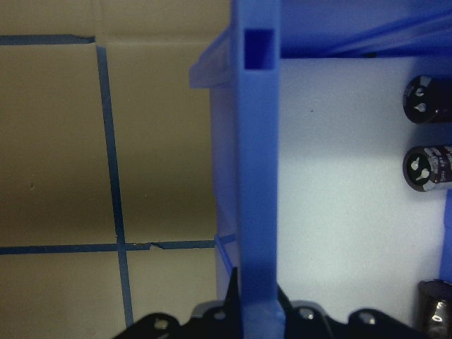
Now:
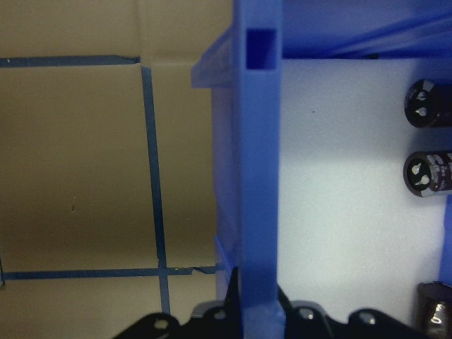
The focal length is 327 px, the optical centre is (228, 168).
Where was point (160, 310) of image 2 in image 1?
[119, 285]
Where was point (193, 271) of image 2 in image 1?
[151, 247]
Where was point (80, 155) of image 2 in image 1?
[37, 132]
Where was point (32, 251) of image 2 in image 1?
out of view
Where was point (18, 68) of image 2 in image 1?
out of view
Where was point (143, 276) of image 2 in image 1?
[101, 252]
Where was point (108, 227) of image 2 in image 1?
[66, 203]
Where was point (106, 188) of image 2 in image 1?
[64, 165]
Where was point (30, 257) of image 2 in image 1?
out of view
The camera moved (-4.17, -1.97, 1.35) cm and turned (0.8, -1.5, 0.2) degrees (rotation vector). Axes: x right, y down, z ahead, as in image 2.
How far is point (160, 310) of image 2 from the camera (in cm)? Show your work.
In image 1: (119, 285)
Lens distortion: small
Without the rotation = (119, 285) rotated by (-0.8, 1.5, -0.2) degrees = (128, 290)
Shift in x = 128 − 160 = -32 px
Pixels from centre = 128 − 228 = -100 px
Depth = (focal length × move right − pixels from centre × move ahead) / shift = (327 × (-4.17) − (-100) × 1.35) / (-32) = (-1363.59 − (-135)) / (-32) = -1228.59 / (-32) = 38.4 cm
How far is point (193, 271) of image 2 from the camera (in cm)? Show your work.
In image 1: (151, 247)
Lens distortion: small
Without the rotation = (151, 247) rotated by (-0.8, 1.5, -0.2) degrees = (160, 252)
Shift in x = 160 − 193 = -33 px
Pixels from centre = 160 − 228 = -68 px
Depth = (focal length × move right − pixels from centre × move ahead) / shift = (327 × (-4.17) − (-68) × 1.35) / (-33) = (-1363.59 − (-91.8)) / (-33) = -1271.79 / (-33) = 38.5 cm
